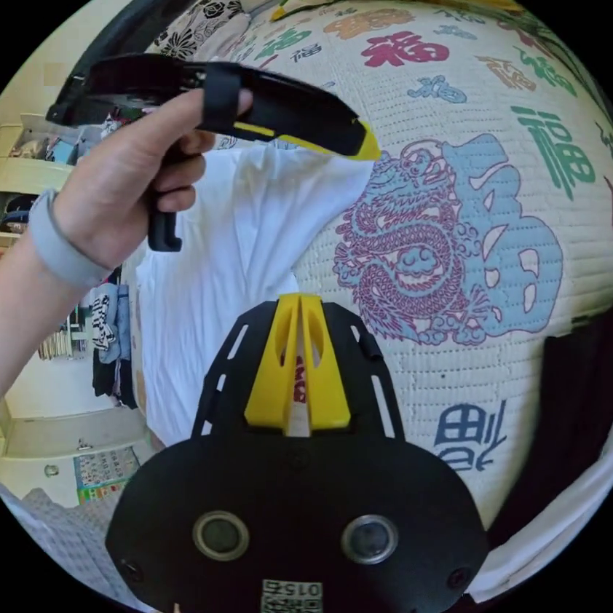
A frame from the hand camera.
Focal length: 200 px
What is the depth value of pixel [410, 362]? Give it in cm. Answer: 12.1 cm.
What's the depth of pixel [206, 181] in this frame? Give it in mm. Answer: 242 mm.
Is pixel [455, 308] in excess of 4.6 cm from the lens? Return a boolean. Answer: True
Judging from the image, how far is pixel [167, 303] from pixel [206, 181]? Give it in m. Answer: 0.214 m.
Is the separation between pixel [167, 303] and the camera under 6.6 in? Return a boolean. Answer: False
